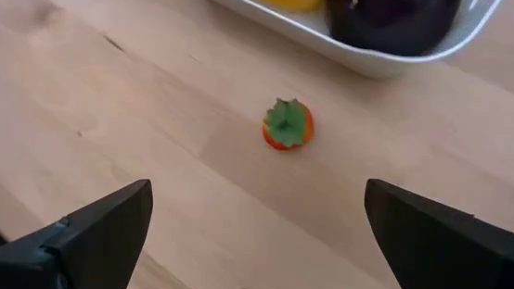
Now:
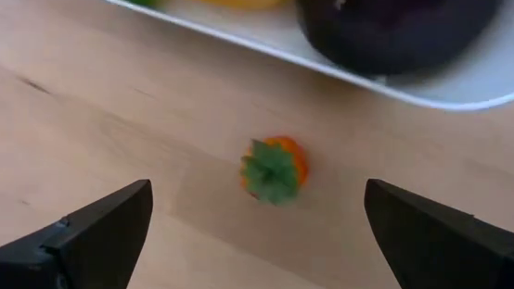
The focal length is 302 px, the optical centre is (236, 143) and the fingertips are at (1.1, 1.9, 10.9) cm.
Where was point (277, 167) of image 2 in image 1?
[291, 120]
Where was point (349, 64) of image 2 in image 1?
[355, 45]
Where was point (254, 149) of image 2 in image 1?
[278, 105]
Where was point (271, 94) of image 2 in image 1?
[296, 73]
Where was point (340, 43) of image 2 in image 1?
[350, 32]
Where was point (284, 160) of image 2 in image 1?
[298, 116]
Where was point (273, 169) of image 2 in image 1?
[288, 121]
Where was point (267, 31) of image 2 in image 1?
[302, 26]
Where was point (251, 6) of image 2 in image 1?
[296, 6]
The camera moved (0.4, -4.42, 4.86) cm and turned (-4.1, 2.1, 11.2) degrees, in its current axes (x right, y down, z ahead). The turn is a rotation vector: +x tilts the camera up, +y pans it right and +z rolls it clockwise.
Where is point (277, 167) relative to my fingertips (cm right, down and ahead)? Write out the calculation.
Same point in image 1: (291, 120)
Lens distortion: small
Without the rotation = (291, 120) rotated by (4.1, -2.1, -11.2) degrees = (273, 89)
Parallax in y = 89 - 167 = -78 px
Pixels from centre = 89 - 143 = -54 px
Depth = (focal length * move down - pixels from centre * move ahead) / parallax = (302 * (-4.42) - (-54) * 4.86) / (-78) = (-1334.84 - (-262.44)) / (-78) = -1072.4 / (-78) = 13.7 cm
Right of the camera = (x - centre x) * depth / focal length = (277 - 236) * 13.7 / 302 = 1.9 cm
Down from the camera = (y - centre y) * depth / focal length = (167 - 143) * 13.7 / 302 = 1.1 cm
From the fingertips = (right, down, depth) - fingertips = (1.9, 1.1, 13.7) - (1.1, 1.9, 10.9) = (0.8, -0.8, 2.8) cm
Between the fingers? no
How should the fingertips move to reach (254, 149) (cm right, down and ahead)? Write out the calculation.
Same point in image 1: (278, 105)
Lens distortion: small
Without the rotation = (278, 105) rotated by (4.1, -2.1, -11.2) degrees = (257, 77)
Parallax in y = 77 - 149 = -72 px
Pixels from centre = 77 - 143 = -66 px
Depth = (focal length * move down - pixels from centre * move ahead) / parallax = (302 * (-4.42) - (-66) * 4.86) / (-72) = (-1334.84 - (-320.76)) / (-72) = -1014.08 / (-72) = 14.1 cm
Right of the camera = (x - centre x) * depth / focal length = (254 - 236) * 14.1 / 302 = 0.8 cm
Down from the camera = (y - centre y) * depth / focal length = (149 - 143) * 14.1 / 302 = 0.3 cm
From the fingertips = (right, down, depth) - fingertips = (0.8, 0.3, 14.1) - (1.1, 1.9, 10.9) = (-0.3, -1.6, 3.2) cm
Between the fingers? no
